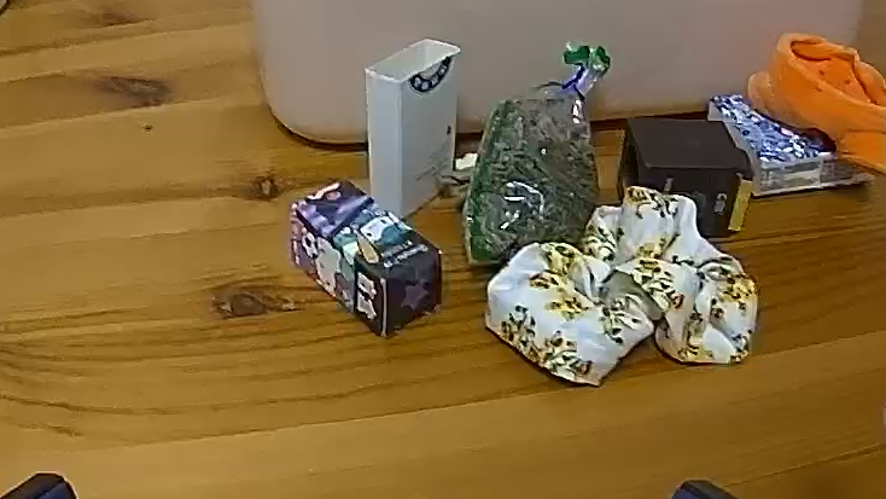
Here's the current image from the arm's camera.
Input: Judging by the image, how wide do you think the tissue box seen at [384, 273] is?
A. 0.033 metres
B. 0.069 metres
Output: A
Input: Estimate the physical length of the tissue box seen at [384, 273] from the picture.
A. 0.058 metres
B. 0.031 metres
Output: A
